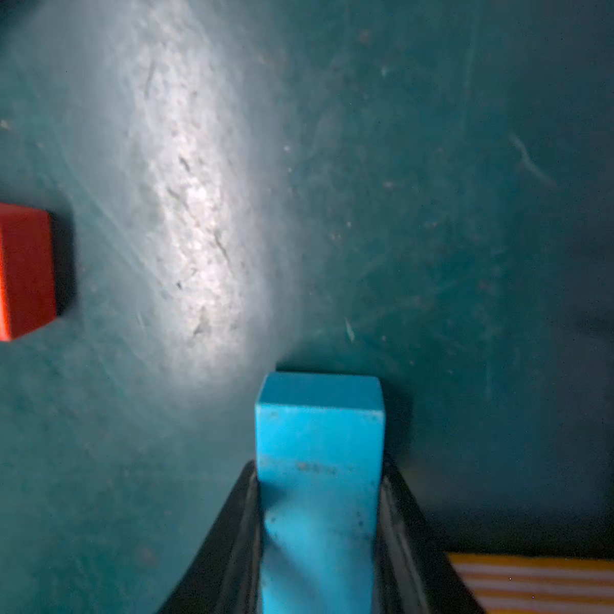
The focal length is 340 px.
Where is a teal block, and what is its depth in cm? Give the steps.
Location: (319, 414)
Endpoints: (261, 493), (377, 493)
Size in the image = 377 − 261 = 116 px
Physical size ≈ 2.8 cm
Distance = focal length × physical size ÷ size in the image = 340 × 2.8 ÷ 116 = 8.2 cm
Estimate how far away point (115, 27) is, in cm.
7.8
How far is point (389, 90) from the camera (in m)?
0.07
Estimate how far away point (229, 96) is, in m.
0.08
